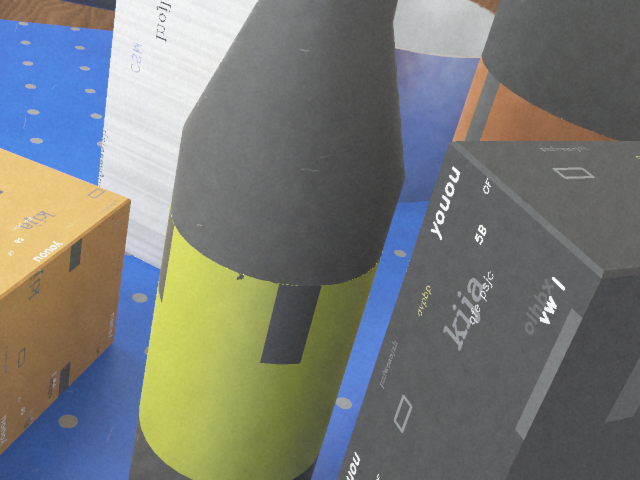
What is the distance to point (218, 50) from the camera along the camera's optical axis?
34.2 cm

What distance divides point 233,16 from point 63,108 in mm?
227

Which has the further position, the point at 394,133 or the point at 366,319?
the point at 366,319

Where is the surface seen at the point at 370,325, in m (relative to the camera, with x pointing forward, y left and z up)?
(0.404, -0.024, -0.041)

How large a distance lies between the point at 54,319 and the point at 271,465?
0.318ft

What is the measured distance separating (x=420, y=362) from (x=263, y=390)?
0.07 m

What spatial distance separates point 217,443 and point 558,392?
0.421ft

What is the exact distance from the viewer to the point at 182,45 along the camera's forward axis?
1.144ft

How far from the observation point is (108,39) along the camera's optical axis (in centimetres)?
63.5

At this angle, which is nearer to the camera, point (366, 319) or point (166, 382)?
point (166, 382)

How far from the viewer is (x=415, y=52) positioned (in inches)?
18.14

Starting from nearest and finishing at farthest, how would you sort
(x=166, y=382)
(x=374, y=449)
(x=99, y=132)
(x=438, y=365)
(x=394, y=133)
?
(x=438, y=365)
(x=374, y=449)
(x=394, y=133)
(x=166, y=382)
(x=99, y=132)

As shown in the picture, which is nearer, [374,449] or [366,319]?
[374,449]

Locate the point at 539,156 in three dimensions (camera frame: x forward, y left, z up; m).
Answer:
(0.156, -0.040, 0.015)

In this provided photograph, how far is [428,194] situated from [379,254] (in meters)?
0.30

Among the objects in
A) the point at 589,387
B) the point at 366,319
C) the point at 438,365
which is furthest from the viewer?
the point at 366,319

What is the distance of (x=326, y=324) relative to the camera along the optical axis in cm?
22.5

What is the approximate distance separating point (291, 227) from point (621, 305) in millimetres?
91

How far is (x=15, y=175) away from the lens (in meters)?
0.31

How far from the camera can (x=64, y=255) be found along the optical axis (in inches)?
11.13

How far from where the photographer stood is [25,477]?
0.29 metres

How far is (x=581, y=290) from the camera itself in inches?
5.03

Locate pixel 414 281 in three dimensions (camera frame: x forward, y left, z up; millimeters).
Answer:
(166, -18, -8)
